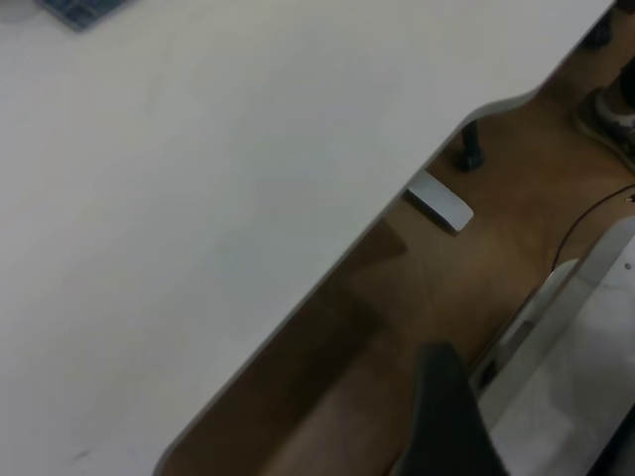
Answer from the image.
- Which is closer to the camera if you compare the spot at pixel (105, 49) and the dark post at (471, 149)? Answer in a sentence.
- Comparing how far the spot at pixel (105, 49) and the dark post at (471, 149) are from the camera, the nearer is the spot at pixel (105, 49).
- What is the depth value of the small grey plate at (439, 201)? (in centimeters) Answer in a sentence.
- Seen from the camera, the small grey plate at (439, 201) lies at a depth of 116.0 cm.
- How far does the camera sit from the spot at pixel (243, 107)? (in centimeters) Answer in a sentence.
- The camera sees the spot at pixel (243, 107) at a depth of 43.0 cm.
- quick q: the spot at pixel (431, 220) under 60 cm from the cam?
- No
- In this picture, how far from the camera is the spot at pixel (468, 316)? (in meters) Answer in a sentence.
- The spot at pixel (468, 316) appears at a camera distance of 1.092 m.
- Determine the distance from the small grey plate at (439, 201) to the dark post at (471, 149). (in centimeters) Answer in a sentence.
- distance from the small grey plate at (439, 201) to the dark post at (471, 149) is roughly 13.5 cm
